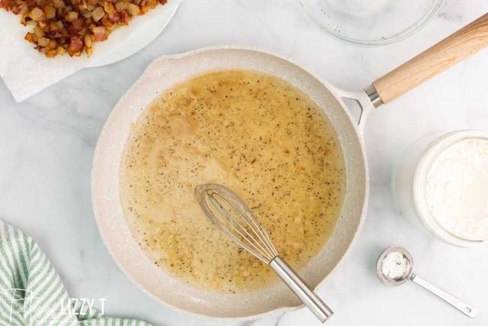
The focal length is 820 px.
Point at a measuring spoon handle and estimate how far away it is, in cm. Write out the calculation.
Pixel: (446, 297)
Edges: (412, 276), (476, 314)
Size in pixels = √((476 − 412)² + (314 − 276)²) = 74 px
Real size ≈ 7.9 cm
Depth = focal length × real size / size in pixels = 820 × 7.9 / 74 = 87.5 cm
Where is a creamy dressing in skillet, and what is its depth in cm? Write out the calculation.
Pixel: (241, 160)
Edges: (125, 214), (335, 137)
Size in pixels = √((335 − 125)² + (214 − 137)²) = 224 px
Real size ≈ 23.3 cm
Depth = focal length × real size / size in pixels = 820 × 23.3 / 224 = 85.3 cm
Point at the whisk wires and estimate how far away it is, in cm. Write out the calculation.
Pixel: (235, 220)
Edges: (200, 185), (273, 258)
Size in pixels = √((273 − 200)² + (258 − 185)²) = 103 px
Real size ≈ 10.8 cm
Depth = focal length × real size / size in pixels = 820 × 10.8 / 103 = 86.0 cm
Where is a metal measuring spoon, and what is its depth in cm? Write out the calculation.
Pixel: (408, 274)
Edges: (379, 257), (476, 314)
Size in pixels = √((476 − 379)² + (314 − 257)²) = 113 px
Real size ≈ 11.9 cm
Depth = focal length × real size / size in pixels = 820 × 11.9 / 113 = 86.4 cm
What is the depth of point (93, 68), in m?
0.856
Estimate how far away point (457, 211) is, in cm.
80.3
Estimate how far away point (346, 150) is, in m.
0.842
